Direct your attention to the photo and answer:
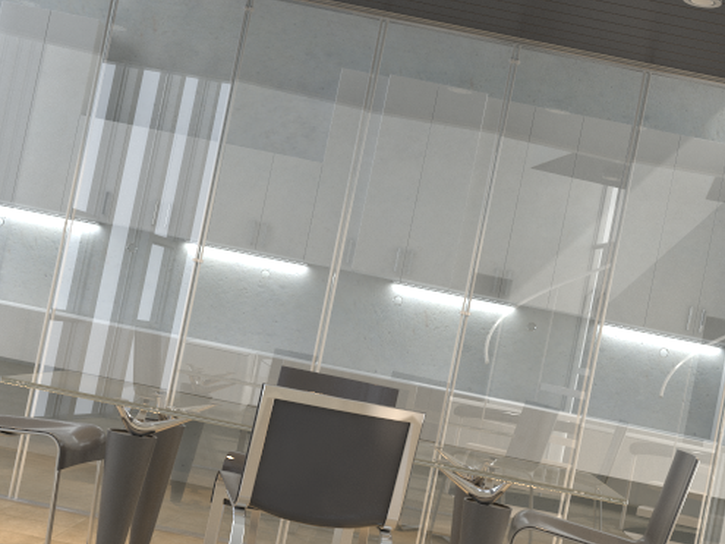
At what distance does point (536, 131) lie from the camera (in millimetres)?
6379

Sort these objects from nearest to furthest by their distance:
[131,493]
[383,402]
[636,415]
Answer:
[131,493] < [383,402] < [636,415]

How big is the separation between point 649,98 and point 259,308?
86.1 inches

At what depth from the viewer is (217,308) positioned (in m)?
6.38

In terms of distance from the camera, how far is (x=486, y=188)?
6356 mm

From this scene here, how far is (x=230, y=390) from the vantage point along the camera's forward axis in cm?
636

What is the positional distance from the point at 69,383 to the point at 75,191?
1.82m

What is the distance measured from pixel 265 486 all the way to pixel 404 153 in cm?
265

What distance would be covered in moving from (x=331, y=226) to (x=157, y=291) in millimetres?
908

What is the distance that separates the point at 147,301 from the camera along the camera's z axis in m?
6.39

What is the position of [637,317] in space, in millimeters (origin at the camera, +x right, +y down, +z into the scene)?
(1355, 224, 6345)

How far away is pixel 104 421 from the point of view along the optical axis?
6375 mm

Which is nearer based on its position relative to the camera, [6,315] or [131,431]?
[131,431]

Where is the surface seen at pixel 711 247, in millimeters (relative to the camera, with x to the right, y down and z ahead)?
(1713, -122, 6330)

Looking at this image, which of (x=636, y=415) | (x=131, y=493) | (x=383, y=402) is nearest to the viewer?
(x=131, y=493)

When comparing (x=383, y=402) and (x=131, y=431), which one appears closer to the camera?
(x=131, y=431)

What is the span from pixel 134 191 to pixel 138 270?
390 millimetres

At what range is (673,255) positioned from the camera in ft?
20.8

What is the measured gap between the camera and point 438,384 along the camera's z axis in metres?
6.32

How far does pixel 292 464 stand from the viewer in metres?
4.14

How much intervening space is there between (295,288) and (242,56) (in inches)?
45.8

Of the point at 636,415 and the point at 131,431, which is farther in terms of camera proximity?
the point at 636,415

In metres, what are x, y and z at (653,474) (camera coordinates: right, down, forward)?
(1.43, 0.99, 6.29)
